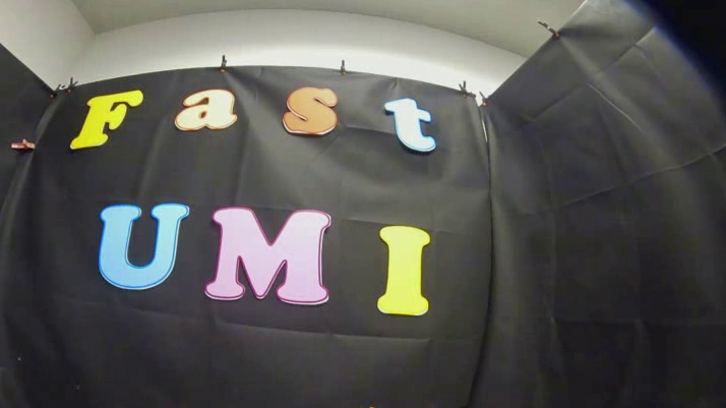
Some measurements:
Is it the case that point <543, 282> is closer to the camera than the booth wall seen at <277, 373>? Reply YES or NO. NO.
